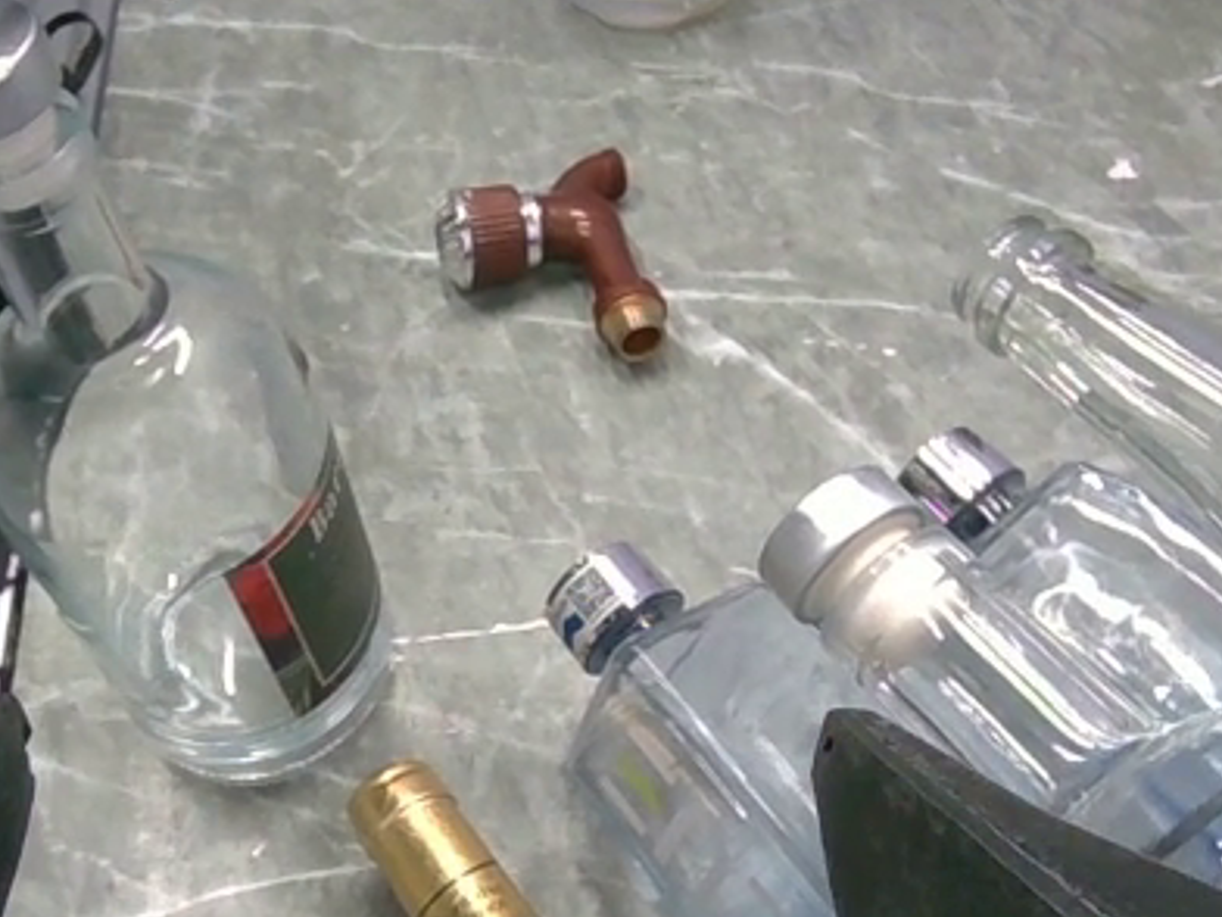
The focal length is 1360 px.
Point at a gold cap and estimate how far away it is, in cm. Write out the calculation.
Position in the image: (456, 890)
Edges: (395, 888), (478, 833)
Size in pixels = sqrt((478 - 395)^2 + (888 - 833)^2) = 100 px
True size: about 2.7 cm
Distance from the camera = focal length * true size / size in pixels = 1360 * 2.7 / 100 = 36.7 cm
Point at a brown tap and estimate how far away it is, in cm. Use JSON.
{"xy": [503, 226], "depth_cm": 51.8}
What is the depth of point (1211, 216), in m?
0.518
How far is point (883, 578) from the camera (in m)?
0.255
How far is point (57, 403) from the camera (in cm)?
31.7
